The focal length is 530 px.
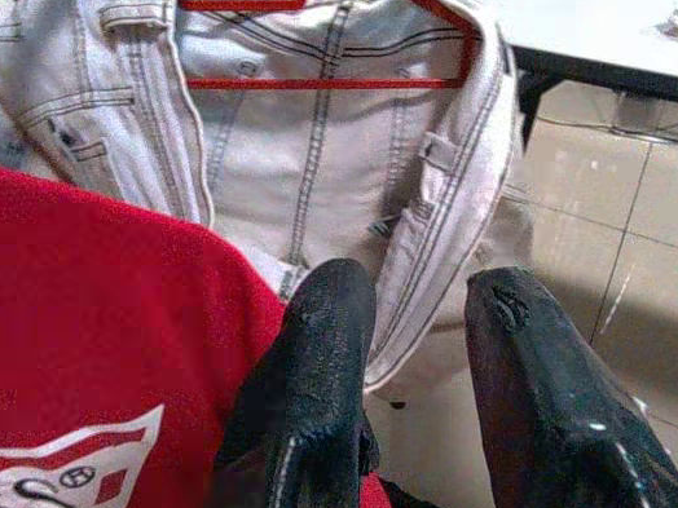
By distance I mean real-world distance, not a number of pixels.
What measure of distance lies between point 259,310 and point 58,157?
0.672 feet

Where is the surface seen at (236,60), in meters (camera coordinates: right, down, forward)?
(-0.063, -0.120, 0.328)

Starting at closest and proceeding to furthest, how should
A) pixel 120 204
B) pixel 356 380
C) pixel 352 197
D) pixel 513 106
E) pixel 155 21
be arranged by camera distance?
pixel 356 380
pixel 120 204
pixel 155 21
pixel 513 106
pixel 352 197

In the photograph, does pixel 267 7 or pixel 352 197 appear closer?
pixel 267 7

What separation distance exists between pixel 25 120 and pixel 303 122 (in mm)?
163

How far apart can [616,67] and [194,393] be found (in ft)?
1.400

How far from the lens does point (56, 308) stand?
6.74 inches

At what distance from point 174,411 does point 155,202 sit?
0.467 ft

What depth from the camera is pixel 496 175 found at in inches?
12.67

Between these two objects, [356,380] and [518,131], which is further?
[518,131]

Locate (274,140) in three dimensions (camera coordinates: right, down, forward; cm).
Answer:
(-4.4, -7.9, 36.9)

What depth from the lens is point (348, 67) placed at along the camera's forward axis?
0.330m

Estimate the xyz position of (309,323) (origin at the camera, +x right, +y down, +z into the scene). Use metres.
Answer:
(-0.004, 0.010, 0.075)

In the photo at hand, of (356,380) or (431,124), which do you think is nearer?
(356,380)

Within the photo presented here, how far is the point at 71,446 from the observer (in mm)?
203

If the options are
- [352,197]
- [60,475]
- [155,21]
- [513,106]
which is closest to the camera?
[60,475]

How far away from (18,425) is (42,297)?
58 millimetres

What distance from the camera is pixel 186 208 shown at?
0.985 feet

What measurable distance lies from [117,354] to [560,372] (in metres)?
0.158

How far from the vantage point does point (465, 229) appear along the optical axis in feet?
1.090

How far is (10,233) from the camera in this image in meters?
0.156

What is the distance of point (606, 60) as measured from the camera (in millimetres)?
438

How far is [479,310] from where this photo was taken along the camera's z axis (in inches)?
3.48
